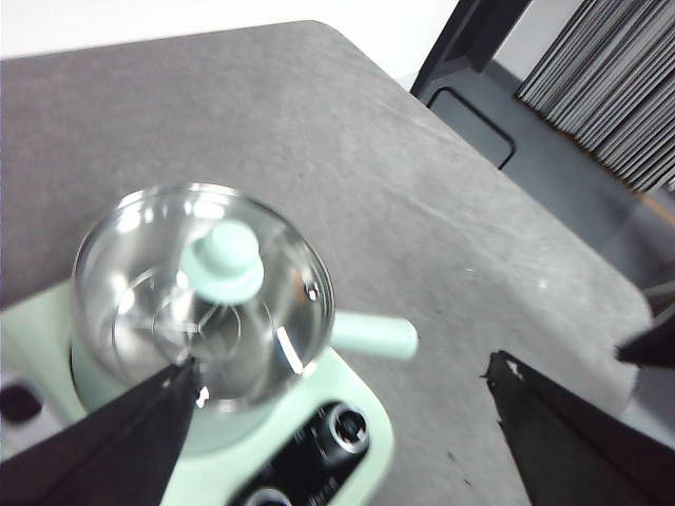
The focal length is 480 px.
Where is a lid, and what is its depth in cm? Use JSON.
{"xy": [191, 271], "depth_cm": 27.7}
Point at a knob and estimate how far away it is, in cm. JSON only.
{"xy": [343, 432], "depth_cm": 35.2}
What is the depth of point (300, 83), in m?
0.756
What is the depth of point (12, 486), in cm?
7.0
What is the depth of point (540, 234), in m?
0.778
